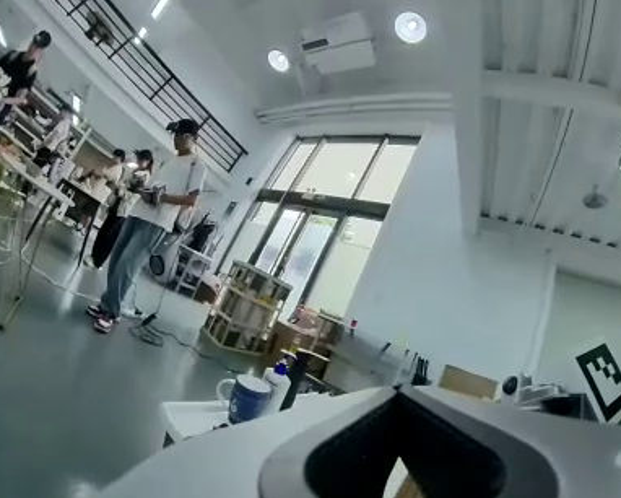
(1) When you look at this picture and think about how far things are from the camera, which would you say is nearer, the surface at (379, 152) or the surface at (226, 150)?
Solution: surface at (379, 152)
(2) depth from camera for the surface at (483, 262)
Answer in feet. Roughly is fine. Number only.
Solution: 8
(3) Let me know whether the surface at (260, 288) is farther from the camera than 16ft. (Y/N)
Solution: N
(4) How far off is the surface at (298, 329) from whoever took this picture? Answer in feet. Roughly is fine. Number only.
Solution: 9
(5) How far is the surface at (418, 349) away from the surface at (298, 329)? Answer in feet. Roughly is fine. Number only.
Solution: 5
